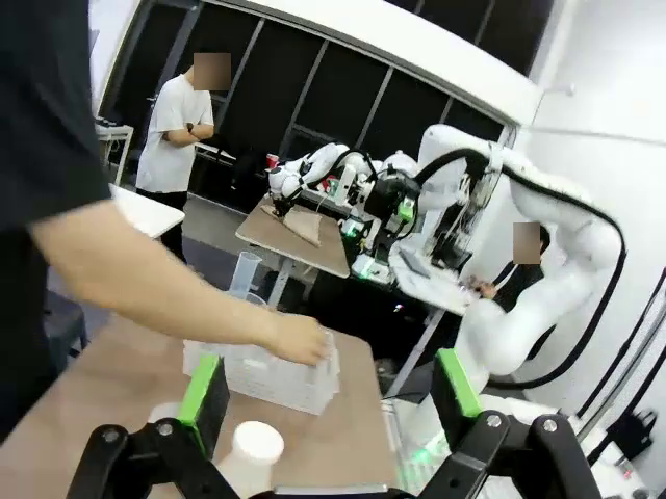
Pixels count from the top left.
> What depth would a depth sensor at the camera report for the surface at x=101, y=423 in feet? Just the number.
1.4
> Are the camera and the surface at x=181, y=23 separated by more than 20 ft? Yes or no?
no
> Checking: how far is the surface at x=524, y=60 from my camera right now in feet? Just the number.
13.9
